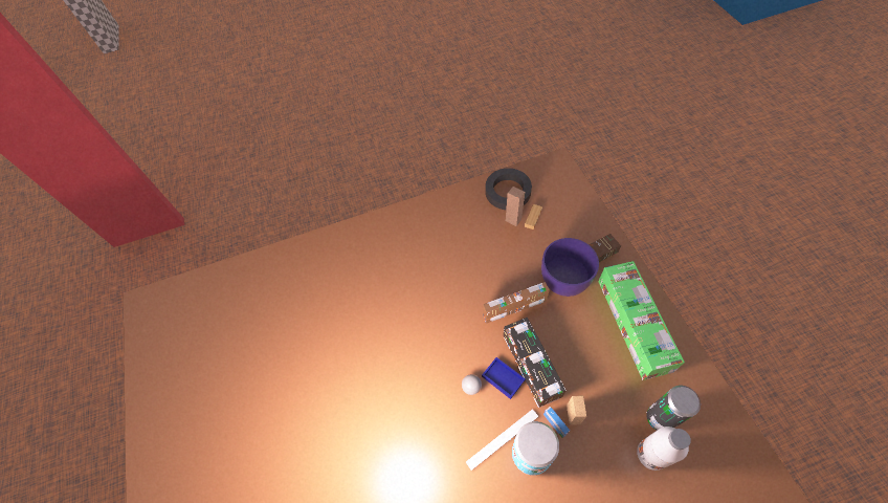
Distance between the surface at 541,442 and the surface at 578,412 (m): 0.104 m
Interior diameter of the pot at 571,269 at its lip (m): 0.112 m
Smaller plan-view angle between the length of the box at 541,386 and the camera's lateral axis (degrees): 68 deg
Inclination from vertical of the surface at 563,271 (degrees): 90 deg
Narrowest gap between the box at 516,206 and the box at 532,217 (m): 0.013 m
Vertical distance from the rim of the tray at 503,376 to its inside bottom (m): 0.011 m
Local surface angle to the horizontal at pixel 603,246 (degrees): 1 deg
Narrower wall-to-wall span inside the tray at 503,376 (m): 0.041 m
